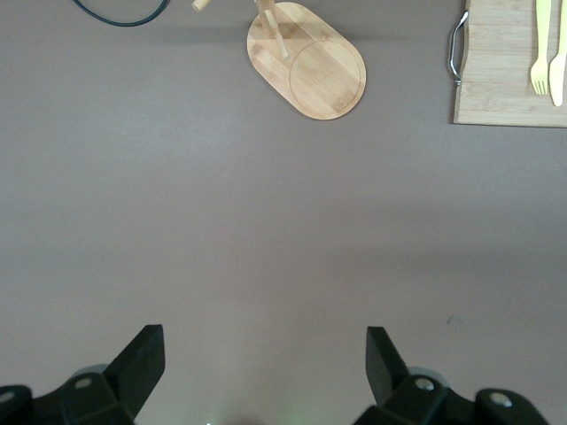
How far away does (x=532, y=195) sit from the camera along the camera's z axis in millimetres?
600

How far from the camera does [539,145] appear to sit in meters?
0.587

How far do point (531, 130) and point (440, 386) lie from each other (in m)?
0.640

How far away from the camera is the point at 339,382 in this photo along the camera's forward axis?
0.664 metres

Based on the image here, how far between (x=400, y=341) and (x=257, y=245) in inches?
12.87

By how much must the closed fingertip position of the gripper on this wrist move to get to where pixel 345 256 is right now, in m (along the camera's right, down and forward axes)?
(0.119, 0.011, 0.462)

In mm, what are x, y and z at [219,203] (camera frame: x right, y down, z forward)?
(-121, -24, 618)

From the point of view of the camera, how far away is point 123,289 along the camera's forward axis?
2.125ft

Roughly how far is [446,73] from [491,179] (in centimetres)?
20.0

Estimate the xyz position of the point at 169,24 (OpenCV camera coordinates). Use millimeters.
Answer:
(-197, -324, 575)

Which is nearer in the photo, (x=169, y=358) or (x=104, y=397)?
(x=104, y=397)

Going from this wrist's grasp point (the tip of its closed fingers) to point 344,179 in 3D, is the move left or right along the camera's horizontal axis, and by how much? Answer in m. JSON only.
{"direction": "right", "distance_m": 0.112}

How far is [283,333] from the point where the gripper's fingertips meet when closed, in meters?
0.513

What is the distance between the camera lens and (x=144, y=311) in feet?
2.143

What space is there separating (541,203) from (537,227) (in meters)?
0.045

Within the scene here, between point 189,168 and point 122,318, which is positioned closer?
point 189,168

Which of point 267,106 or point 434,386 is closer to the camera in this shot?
point 434,386

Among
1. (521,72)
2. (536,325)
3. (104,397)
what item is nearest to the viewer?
(104,397)

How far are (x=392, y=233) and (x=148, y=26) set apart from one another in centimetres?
55.3

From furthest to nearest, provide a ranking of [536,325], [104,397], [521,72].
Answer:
[536,325] → [521,72] → [104,397]

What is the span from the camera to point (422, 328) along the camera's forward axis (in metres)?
0.643

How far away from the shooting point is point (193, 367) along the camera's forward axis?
66.8 centimetres

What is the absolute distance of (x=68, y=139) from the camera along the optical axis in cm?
60.9

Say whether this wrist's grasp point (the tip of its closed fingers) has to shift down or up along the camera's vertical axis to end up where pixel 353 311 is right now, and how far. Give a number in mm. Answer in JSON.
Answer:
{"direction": "down", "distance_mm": 115}

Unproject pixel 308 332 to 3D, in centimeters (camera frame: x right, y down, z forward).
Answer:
(4.3, 22.0, 65.0)

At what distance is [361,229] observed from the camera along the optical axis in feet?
2.029

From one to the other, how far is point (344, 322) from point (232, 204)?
30.4cm
